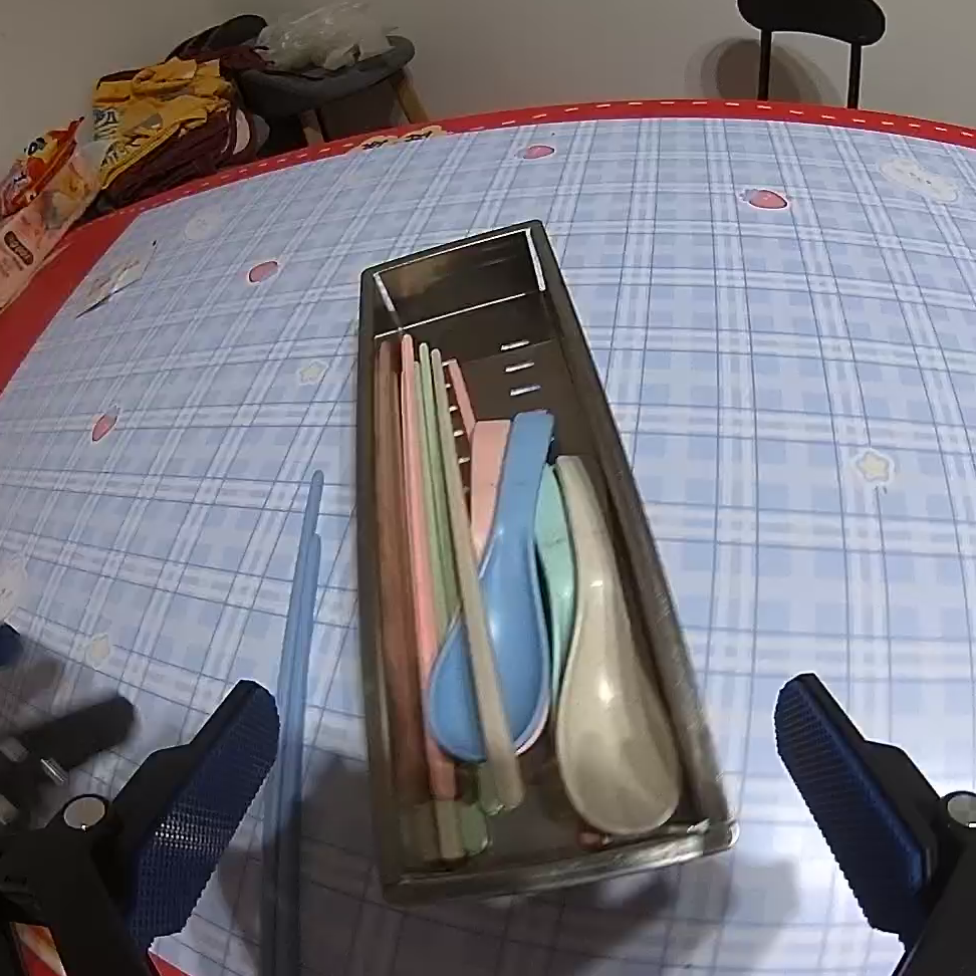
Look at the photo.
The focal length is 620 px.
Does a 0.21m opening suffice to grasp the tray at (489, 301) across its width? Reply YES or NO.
YES
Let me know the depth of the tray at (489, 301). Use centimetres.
32
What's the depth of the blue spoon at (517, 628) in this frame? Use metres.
0.20
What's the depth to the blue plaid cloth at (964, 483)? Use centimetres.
21
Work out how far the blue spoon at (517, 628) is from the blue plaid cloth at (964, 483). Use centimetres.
20
